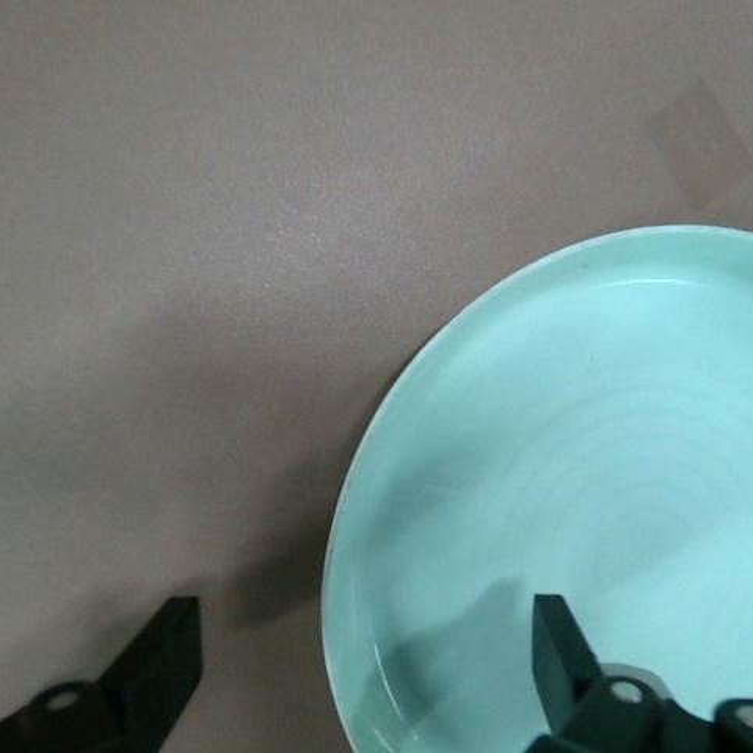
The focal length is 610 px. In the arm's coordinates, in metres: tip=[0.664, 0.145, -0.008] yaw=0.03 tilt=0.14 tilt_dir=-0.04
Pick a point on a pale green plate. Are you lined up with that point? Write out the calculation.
Pale green plate: at (653, 432)
Spot straight below the gripper: (366, 613)
Gap right in the image ≈ 0.081 m
Gap up in the image ≈ 0.047 m
Image right, in the arm's axes = (cos(yaw), sin(yaw)) = (cos(0.03), sin(0.03)) = (1.000, 0.030)
Image up, in the arm's axes = (-sin(yaw), cos(yaw)) = (-0.030, 1.000)
Move = gap right * image right + gap up * image up = 0.081 * (1.000, 0.030) + 0.047 * (-0.030, 1.000) = (0.080, 0.049) m
New position = tip + move = (0.664, 0.145) + (0.080, 0.049) = (0.744, 0.194) m
Distance to move = sqrt(0.080^2 + 0.049^2) = 0.094 m
Lined up (within 0.02 m)? 0.094 >= 0.02, so no
